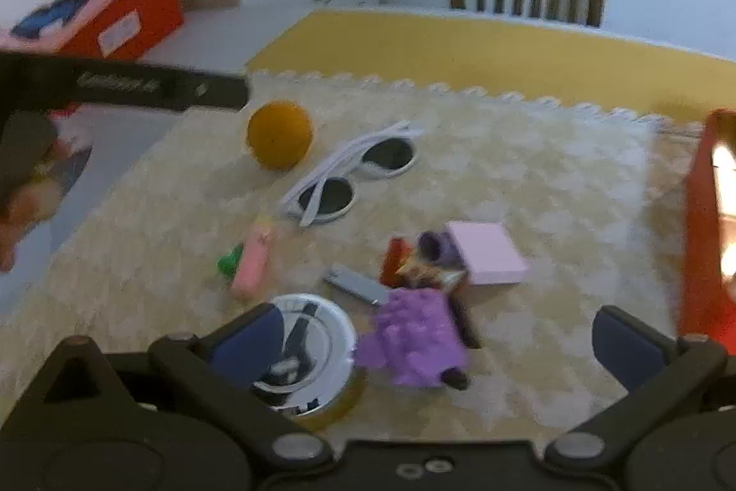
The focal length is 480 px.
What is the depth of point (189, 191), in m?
0.367
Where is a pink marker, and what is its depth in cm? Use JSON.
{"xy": [253, 258], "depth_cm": 29.4}
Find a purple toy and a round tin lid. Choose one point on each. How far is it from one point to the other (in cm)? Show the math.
Purple toy: at (416, 338), depth ≈ 21.6 cm
Round tin lid: at (307, 357), depth ≈ 23.0 cm
Offset across the image ≈ 5.9 cm
Depth offset = 23.0 − 21.6 = 1.4 cm
Total distance = √(offset across the image² + depth offset²) = √(5.9² + 1.4²) = 6.1 cm
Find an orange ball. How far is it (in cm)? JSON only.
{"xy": [280, 135], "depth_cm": 35.1}
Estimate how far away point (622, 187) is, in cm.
34.1
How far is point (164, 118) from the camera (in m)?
0.463
